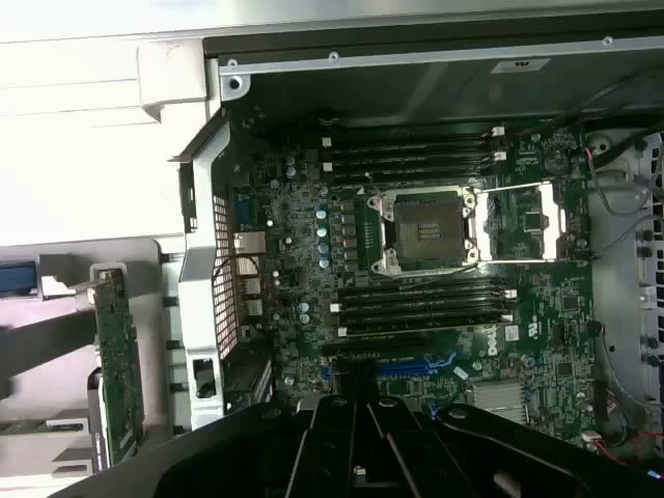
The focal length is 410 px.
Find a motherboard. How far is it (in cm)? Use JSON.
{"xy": [427, 256], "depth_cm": 35.1}
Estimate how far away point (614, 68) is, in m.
0.252
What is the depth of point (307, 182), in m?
0.348
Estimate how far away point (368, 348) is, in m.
0.353
